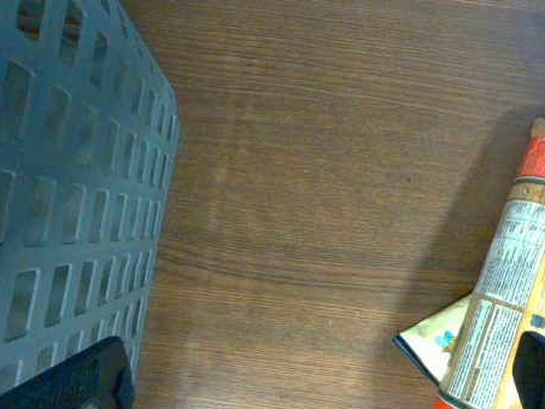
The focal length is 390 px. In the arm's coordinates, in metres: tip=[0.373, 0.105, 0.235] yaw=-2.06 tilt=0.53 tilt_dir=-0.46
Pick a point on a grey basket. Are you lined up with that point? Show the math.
Grey basket: pixel (59, 114)
Where the gripper would land: (327, 277)
Error right in the image ≈ -0.113 m
Error up in the image ≈ 0.081 m
Image right, in the arm's axes = (cos(yaw), sin(yaw)) = (cos(-2.06), sin(-2.06)) = (-0.470, -0.883)
Image up, in the arm's axes = (-sin(yaw), cos(yaw)) = (0.883, -0.470)
Move = error right × image right + error up × image up = -0.113 × (-0.470, -0.883) + 0.081 × (0.883, -0.470) = (0.125, 0.062) m
Goal = tip + move = (0.373, 0.105) + (0.125, 0.062) = (0.498, 0.167) m
Distance to move = √(0.125² + 0.062²) = 0.140 m
Lined up (within 0.02 m)? 0.140 ≥ 0.02, so no
